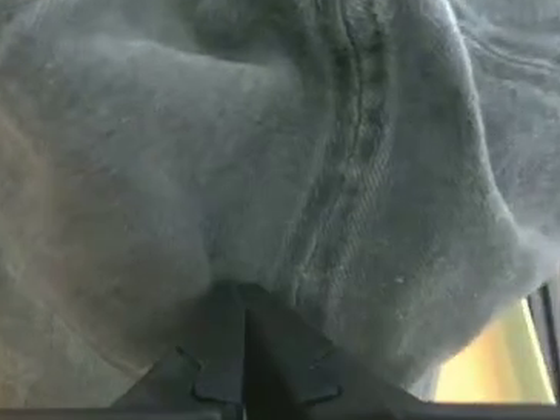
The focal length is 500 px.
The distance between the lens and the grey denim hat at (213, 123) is 9.4 cm.
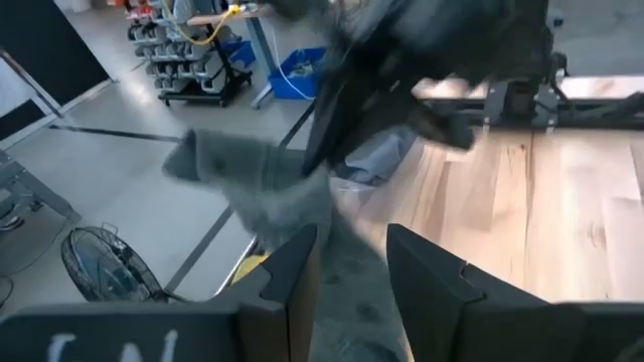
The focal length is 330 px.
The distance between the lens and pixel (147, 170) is 267.1 cm.
